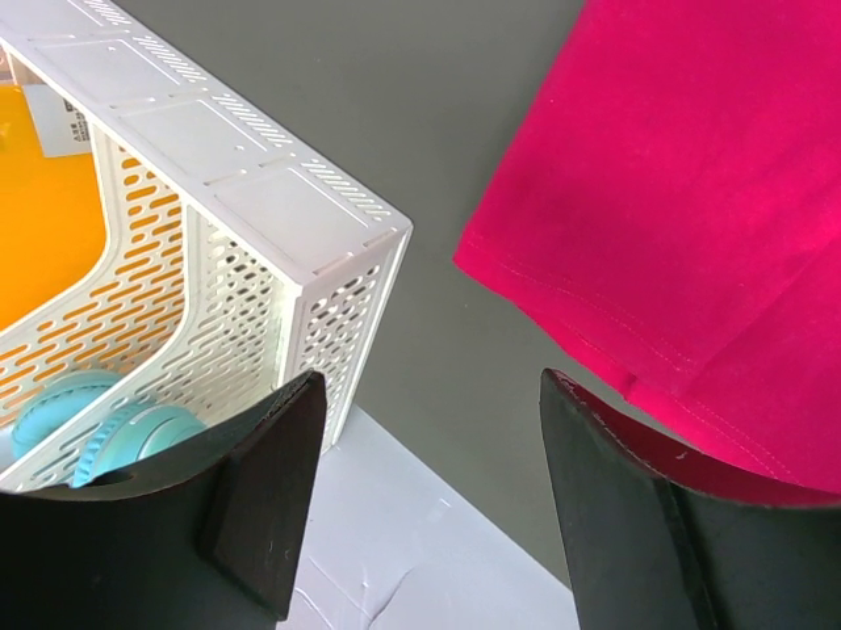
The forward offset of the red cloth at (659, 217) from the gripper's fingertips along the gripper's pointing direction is 8 centimeters.
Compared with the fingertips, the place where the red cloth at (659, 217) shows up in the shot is higher.
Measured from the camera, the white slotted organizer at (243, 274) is 34 centimeters away.
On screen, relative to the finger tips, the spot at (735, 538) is lower.
